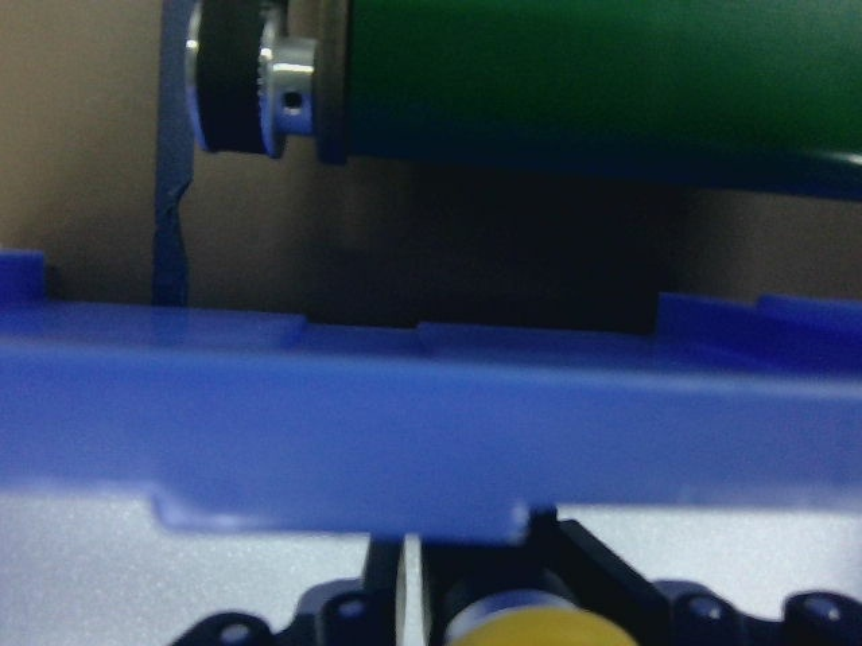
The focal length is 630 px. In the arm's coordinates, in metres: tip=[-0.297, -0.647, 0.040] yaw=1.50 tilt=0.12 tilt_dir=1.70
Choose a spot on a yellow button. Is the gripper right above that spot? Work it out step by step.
Yellow button: at (531, 626)
Going straight down, the gripper lands at: (459, 500)
Offset right in the picture ≈ -0.004 m
Offset up in the picture ≈ 0.019 m (as if seen from straight overhead; perspective puts the point's pixel below the landing spot)
Picture right, in the arm's axes = (cos(yaw), sin(yaw)) = (cos(1.50), sin(1.50)) = (0.071, 0.997)
Picture up, in the arm's axes = (-sin(yaw), cos(yaw)) = (-0.997, 0.071)
Move = offset right × picture right + offset up × picture up = -0.004 × (0.071, 0.997) + 0.019 × (-0.997, 0.071) = (-0.019, -0.003) m
Goal = tip + move = (-0.297, -0.647) + (-0.019, -0.003) = (-0.316, -0.650) m
Distance to move = √((-0.019)² + (-0.003)²) = 0.019 m
Lined up (within 0.02 m)? 0.019 < 0.02, so yes
